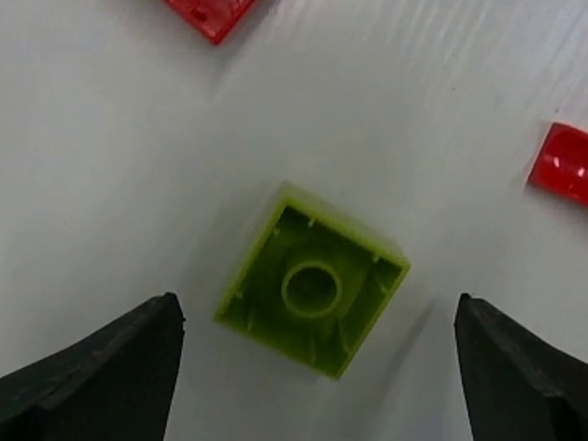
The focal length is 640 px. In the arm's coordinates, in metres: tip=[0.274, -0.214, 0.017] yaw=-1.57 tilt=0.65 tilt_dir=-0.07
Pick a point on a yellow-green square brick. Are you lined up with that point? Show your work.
Yellow-green square brick: pixel (315, 282)
Spot straight below the gripper: (315, 313)
Error right in the image ≈ 0.000 m
Error up in the image ≈ 0.009 m
Image right, in the arm's axes = (cos(yaw), sin(yaw)) = (cos(-1.57), sin(-1.57)) = (0.001, -1.000)
Image up, in the arm's axes = (-sin(yaw), cos(yaw)) = (1.000, 0.001)
Move = error right × image right + error up × image up = 0.000 × (0.001, -1.000) + 0.009 × (1.000, 0.001) = (0.009, 0.000) m
New position = tip + move = (0.274, -0.214) + (0.009, 0.000) = (0.283, -0.214) m
Distance to move = √(0.009² + 0.000²) = 0.009 m
Lined up (within 0.02 m)? 0.009 < 0.02, so yes
